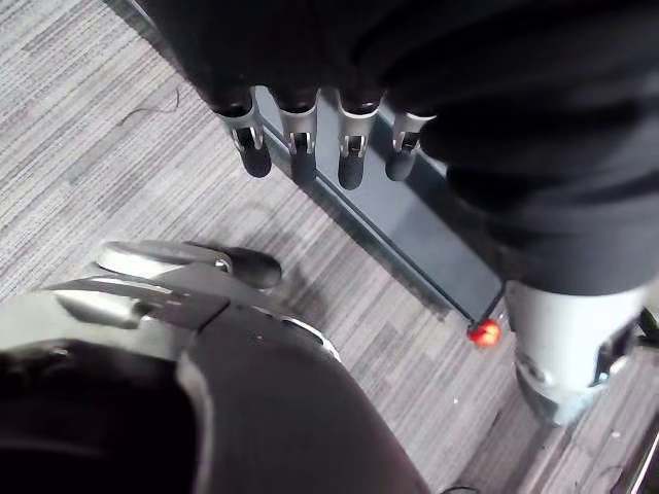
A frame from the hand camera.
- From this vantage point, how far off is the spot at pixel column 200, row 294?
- 17.8 cm.
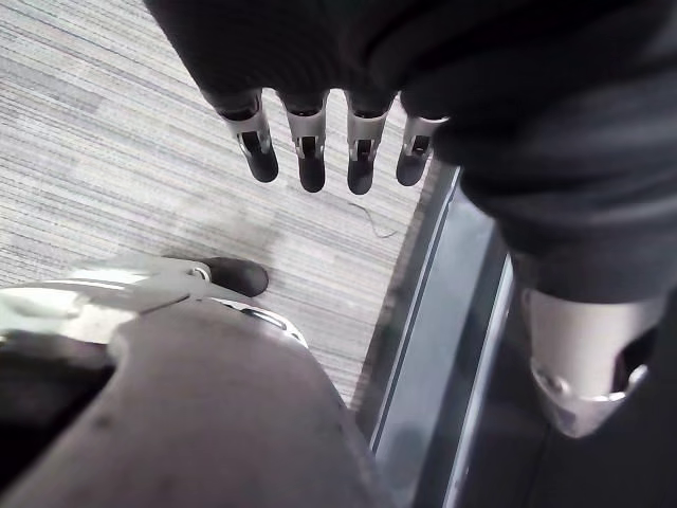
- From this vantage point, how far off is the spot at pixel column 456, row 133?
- 6.7 cm.
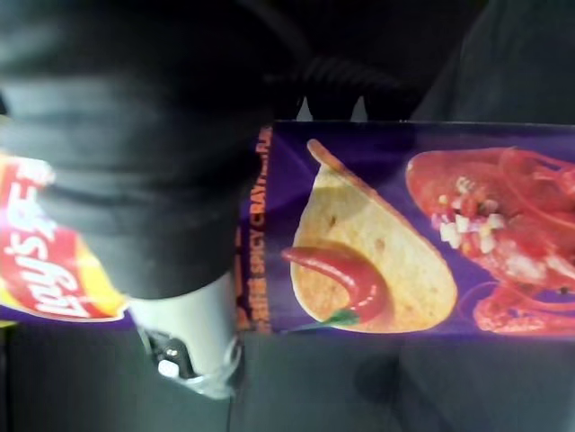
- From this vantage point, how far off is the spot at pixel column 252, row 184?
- 6.2 cm.
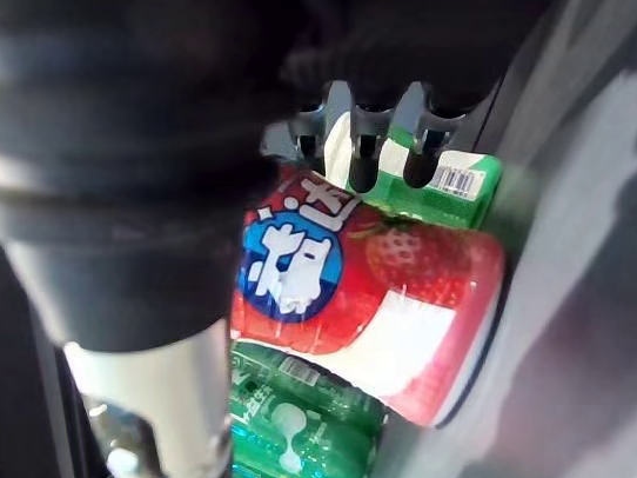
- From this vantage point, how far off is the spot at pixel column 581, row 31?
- 9.7 cm.
